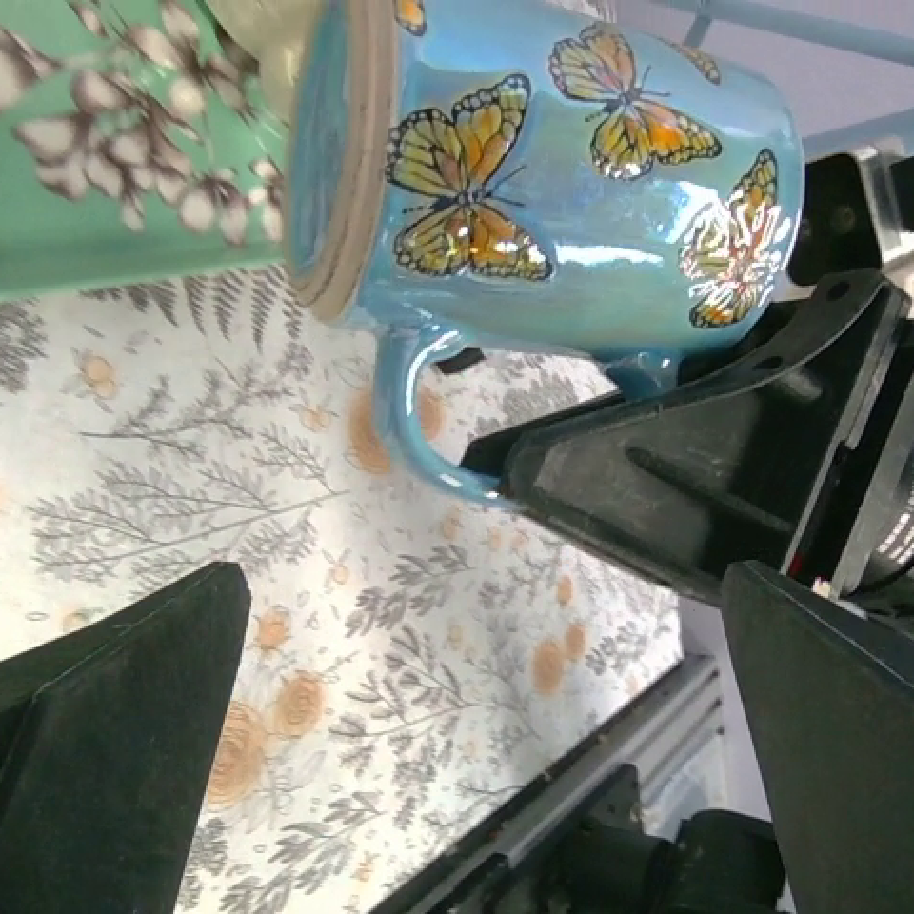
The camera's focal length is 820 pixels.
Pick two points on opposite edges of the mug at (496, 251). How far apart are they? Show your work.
Actual size ≈ 12.1 cm
Edge pixels: (286, 251), (789, 251)
Apparent size = 789 - 286 = 503 px
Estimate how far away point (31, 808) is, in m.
0.080
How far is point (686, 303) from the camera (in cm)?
20.0
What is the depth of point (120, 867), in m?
0.098
